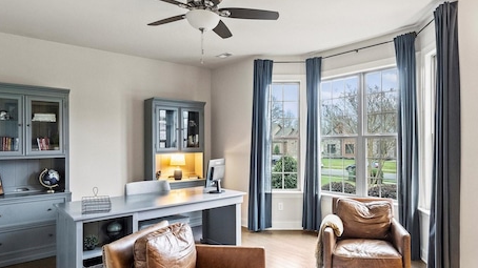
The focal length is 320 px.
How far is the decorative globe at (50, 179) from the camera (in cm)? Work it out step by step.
Endpoints: (49, 168), (49, 192)
True size ~ 31.3 cm
Apparent size = 192 - 168 = 24 px
Distance from the camera = focal length * true size / apparent size = 320 * 31.3 / 24 = 417.3 cm
